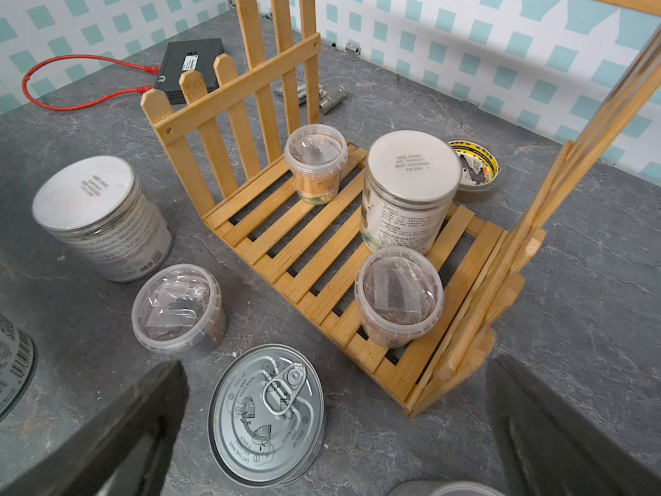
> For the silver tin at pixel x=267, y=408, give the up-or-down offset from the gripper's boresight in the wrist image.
Down: 120 mm
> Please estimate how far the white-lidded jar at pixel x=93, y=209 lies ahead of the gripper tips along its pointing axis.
187 mm
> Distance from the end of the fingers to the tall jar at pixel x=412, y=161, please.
225 mm
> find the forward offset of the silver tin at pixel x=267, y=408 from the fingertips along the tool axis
69 mm
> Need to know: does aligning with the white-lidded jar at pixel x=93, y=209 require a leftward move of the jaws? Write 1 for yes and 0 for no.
1
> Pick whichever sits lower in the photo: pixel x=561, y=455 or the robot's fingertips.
Pixel x=561, y=455
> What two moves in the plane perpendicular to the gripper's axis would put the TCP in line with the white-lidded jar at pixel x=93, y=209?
Left: 218 mm; down: 43 mm
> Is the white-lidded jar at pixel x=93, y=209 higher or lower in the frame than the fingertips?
Higher
